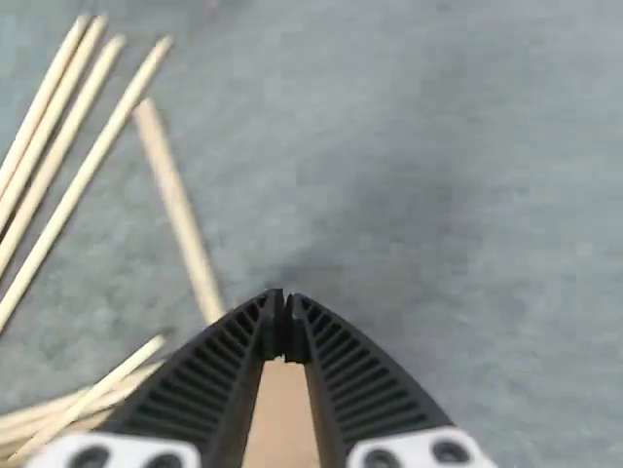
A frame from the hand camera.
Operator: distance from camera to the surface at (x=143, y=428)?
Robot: About 8.0cm
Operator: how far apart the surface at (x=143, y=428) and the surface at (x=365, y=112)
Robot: About 20.0cm
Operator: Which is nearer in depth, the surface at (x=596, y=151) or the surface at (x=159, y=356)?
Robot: The surface at (x=159, y=356)
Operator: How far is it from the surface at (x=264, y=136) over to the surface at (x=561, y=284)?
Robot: About 18.6cm
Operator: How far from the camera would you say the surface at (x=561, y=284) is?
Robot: About 25.2cm
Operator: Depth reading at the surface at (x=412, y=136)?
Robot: About 24.6cm
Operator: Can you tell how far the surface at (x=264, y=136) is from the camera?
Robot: About 23.2cm
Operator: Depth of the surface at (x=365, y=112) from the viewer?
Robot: About 24.2cm
